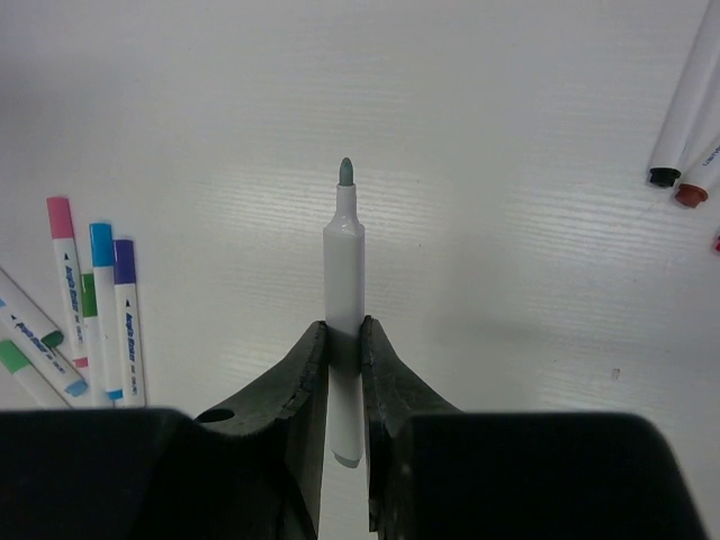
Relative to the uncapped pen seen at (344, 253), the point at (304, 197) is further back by 13 cm.
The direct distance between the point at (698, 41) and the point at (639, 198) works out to 7 cm.
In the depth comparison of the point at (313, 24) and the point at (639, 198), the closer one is the point at (639, 198).
